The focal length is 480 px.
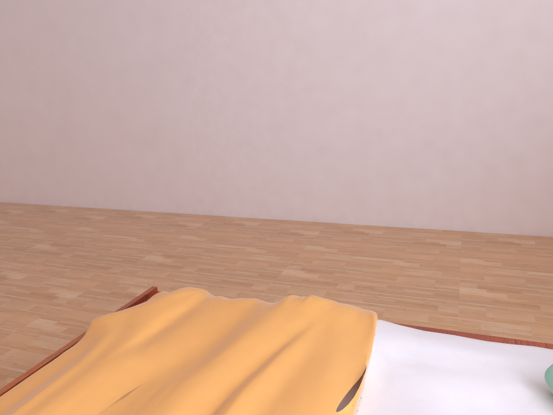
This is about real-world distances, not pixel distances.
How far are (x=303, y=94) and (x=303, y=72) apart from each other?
132 mm

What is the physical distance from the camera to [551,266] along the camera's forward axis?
227cm

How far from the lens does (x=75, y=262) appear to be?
103 inches

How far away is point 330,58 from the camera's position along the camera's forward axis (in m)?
2.85

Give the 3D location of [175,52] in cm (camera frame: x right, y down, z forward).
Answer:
(-68, -104, 321)

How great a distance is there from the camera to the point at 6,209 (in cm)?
391

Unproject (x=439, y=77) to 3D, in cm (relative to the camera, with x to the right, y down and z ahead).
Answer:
(91, -73, 266)

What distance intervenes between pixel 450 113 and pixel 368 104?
0.46 metres

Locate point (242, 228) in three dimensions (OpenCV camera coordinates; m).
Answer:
(-0.22, 0.14, 3.08)

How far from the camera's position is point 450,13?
2565mm

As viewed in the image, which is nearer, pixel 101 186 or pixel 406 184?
pixel 406 184

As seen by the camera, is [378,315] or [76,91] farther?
[76,91]

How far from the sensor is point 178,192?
137 inches

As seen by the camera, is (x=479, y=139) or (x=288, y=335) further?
(x=479, y=139)

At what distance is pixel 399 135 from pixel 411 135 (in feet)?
0.22

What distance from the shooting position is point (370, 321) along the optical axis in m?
1.17

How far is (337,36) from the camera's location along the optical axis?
281 centimetres

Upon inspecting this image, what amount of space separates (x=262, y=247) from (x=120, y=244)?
874mm

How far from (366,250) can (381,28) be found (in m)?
1.25

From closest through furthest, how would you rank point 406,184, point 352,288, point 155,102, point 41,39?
point 352,288 < point 406,184 < point 155,102 < point 41,39

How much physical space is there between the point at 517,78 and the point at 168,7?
2.17m

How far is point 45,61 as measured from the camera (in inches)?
143

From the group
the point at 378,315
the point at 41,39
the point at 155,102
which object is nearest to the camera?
the point at 378,315
